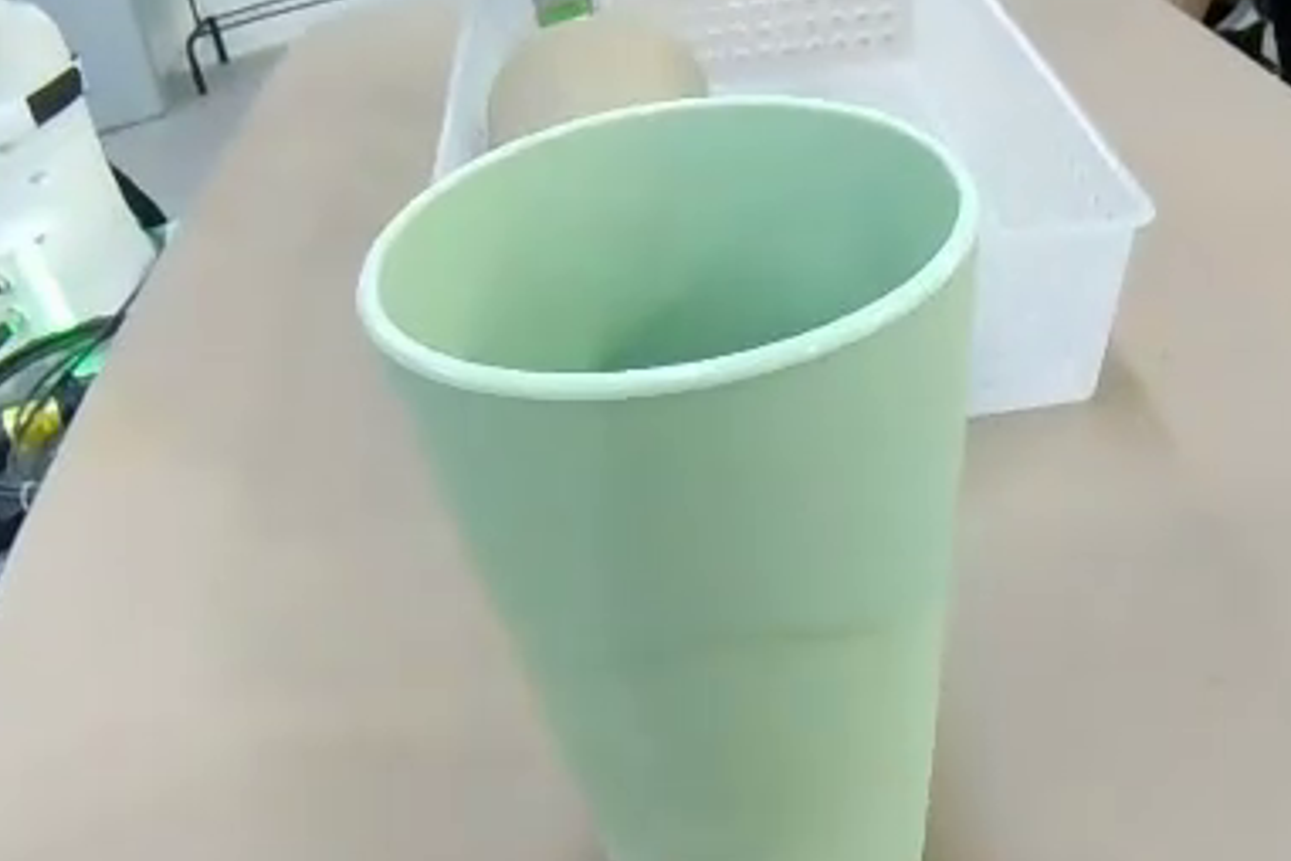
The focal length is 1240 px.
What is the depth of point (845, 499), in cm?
15.1
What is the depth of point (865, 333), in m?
0.136
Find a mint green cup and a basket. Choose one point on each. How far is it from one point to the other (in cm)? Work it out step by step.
Mint green cup: at (672, 330), depth ≈ 20.5 cm
Basket: at (865, 8), depth ≈ 53.7 cm
Difference in the image plane ≈ 23.1 cm
Depth difference = 53.7 - 20.5 = 33.2 cm
Straight-line distance = √(difference in the image plane² + depth difference²) = √(23.1² + 33.2²) = 40.4 cm
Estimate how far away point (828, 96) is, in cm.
55.4
